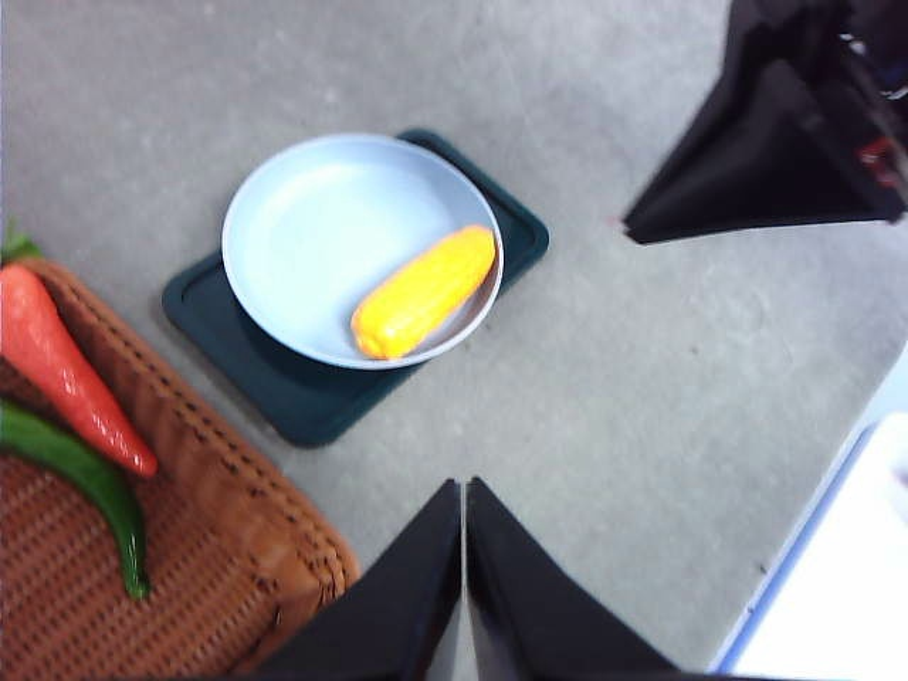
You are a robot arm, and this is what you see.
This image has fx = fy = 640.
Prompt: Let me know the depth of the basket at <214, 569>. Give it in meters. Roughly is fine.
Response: 0.38

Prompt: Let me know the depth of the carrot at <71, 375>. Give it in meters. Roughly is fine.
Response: 0.38

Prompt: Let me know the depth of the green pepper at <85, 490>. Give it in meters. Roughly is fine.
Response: 0.37

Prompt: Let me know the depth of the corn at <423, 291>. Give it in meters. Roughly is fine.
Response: 0.46

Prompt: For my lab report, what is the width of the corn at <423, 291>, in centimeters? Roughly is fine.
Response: 5

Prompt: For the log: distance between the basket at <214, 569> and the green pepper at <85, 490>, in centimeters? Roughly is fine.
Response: 8

